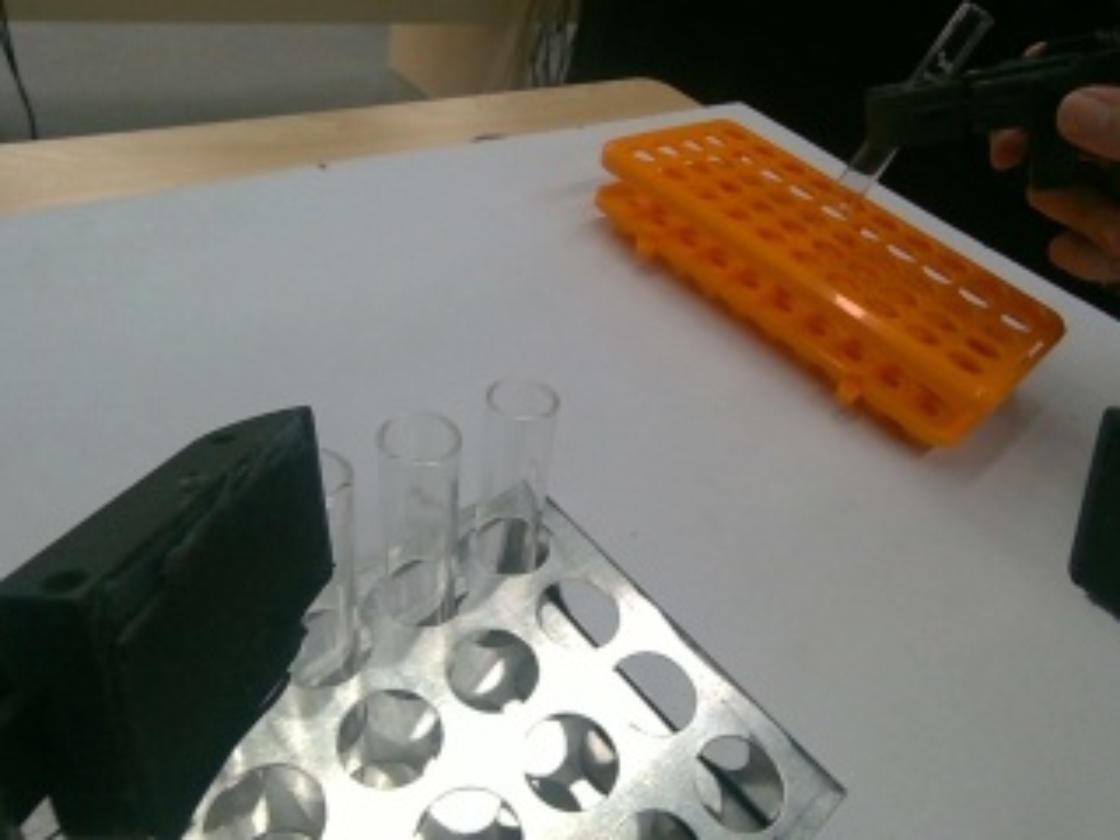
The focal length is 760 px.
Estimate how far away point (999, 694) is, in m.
0.273
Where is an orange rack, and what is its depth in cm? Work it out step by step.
Position in the image: (922, 334)
Opposite edges: (605, 147), (1006, 391)
Size in the image = sqrt((1006 - 605)^2 + (391 - 147)^2) = 469 px
Real size ≈ 23.8 cm
Distance = focal length * real size / size in the image = 760 * 23.8 / 469 = 38.6 cm
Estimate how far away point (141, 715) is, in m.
0.059
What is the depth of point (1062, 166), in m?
0.322
